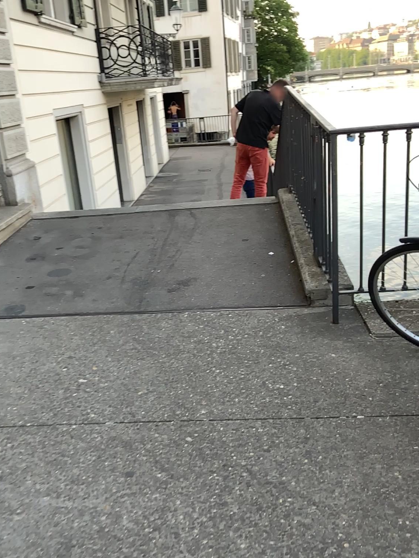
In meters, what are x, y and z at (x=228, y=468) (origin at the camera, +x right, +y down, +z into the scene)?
(0.07, 0.72, 2.25)

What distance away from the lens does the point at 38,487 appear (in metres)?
2.20

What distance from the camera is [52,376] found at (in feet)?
9.91

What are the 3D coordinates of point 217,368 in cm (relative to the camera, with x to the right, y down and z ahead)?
(4, 46, 303)

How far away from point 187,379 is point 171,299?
1104 mm

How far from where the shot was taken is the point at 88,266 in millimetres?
4625

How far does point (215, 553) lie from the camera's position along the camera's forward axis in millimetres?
1847

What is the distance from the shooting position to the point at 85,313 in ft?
12.7

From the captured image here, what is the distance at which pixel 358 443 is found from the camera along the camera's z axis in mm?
2352

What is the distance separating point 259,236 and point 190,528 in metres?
3.29

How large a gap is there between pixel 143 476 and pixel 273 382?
0.88 meters

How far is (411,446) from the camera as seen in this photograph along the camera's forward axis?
2312 mm

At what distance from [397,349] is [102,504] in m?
1.74

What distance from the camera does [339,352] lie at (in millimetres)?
3122

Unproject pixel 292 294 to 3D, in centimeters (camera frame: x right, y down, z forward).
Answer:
(56, 10, 398)

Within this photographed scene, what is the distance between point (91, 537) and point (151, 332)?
1666mm

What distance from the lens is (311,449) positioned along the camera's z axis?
2.34 meters
